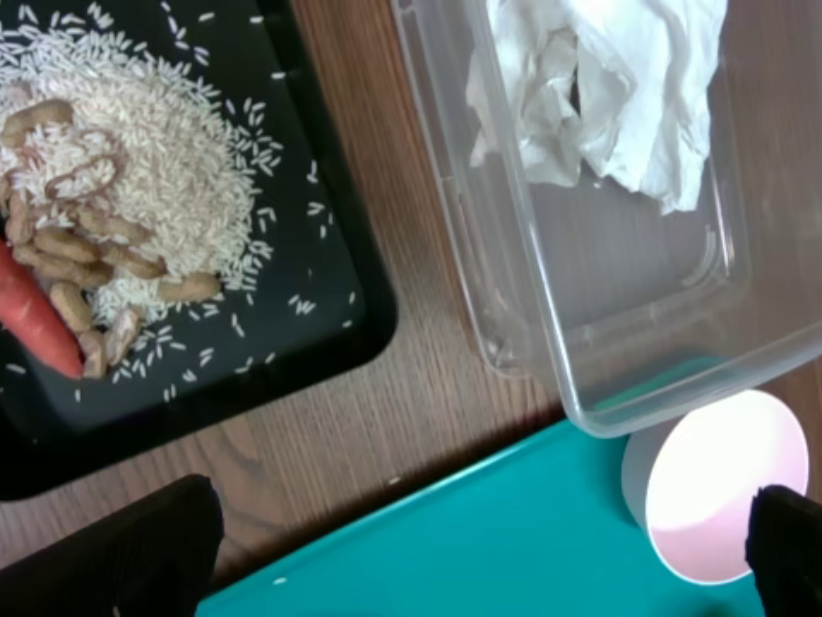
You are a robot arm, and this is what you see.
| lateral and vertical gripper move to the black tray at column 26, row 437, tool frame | left by 21 cm / down by 9 cm |
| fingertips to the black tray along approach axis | 13 cm |
